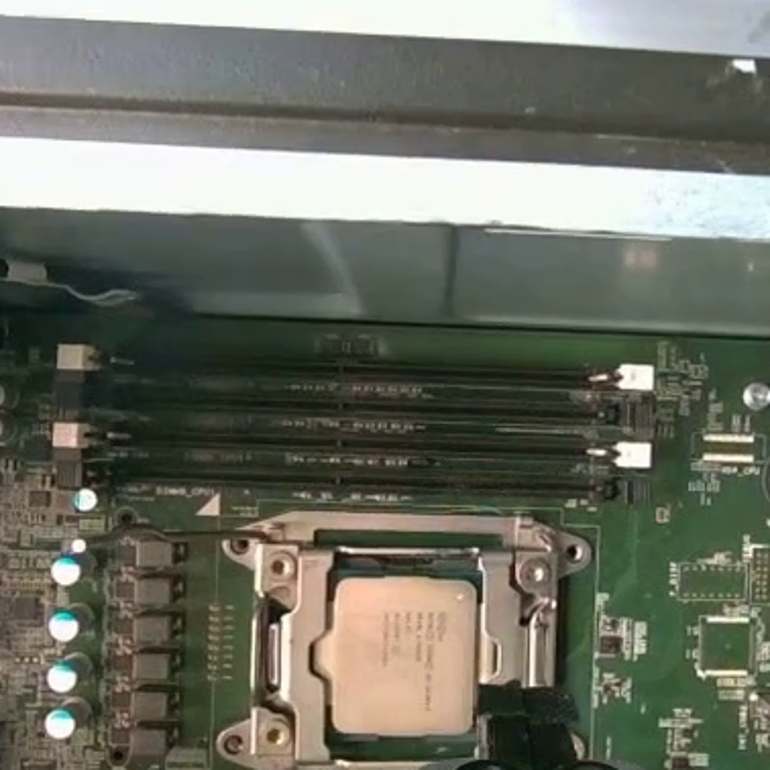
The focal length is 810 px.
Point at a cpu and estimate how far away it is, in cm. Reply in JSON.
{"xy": [404, 654], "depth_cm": 22.3}
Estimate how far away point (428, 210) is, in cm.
8.2
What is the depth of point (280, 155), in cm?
8.1
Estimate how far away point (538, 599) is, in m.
0.229
